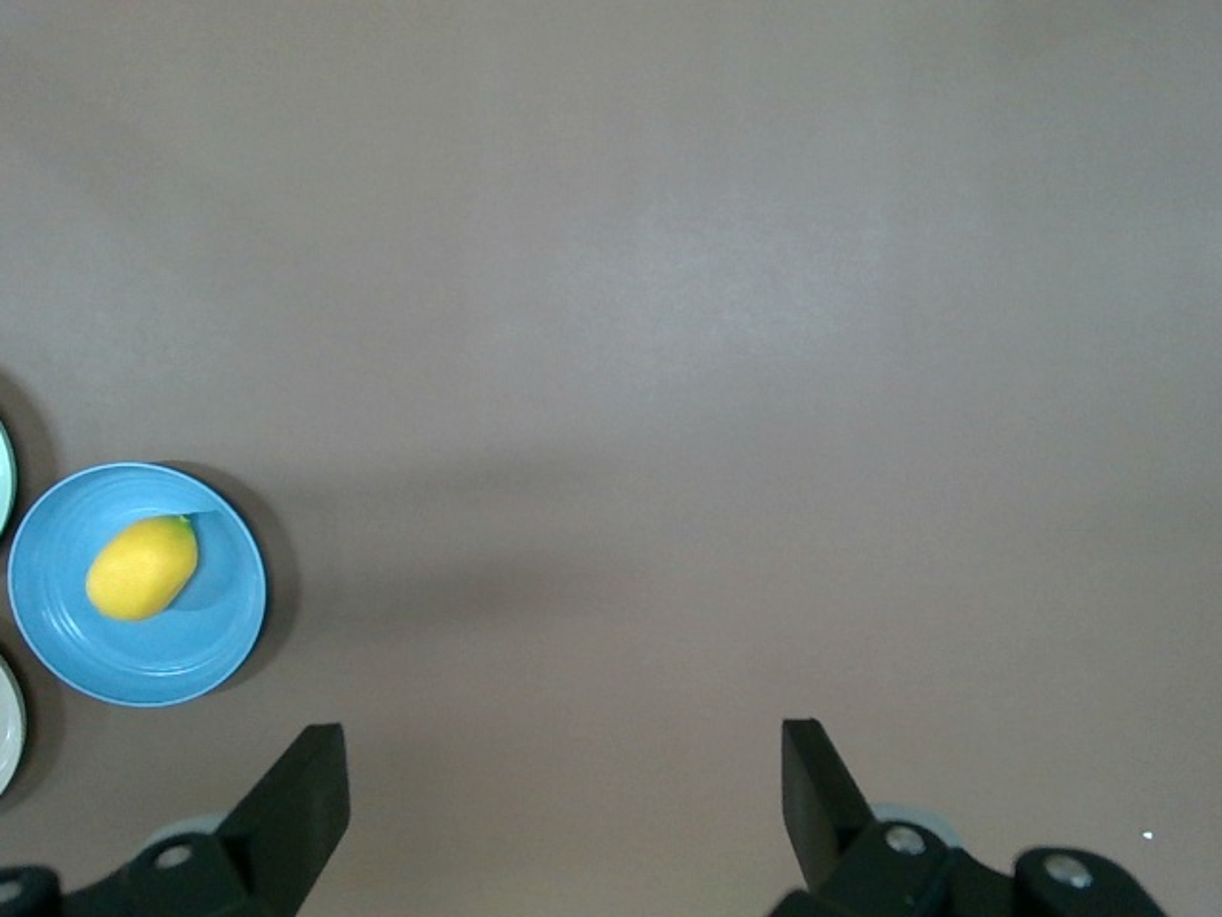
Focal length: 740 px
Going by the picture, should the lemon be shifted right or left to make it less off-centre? Right.
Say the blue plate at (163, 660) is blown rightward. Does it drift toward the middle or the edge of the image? The middle.
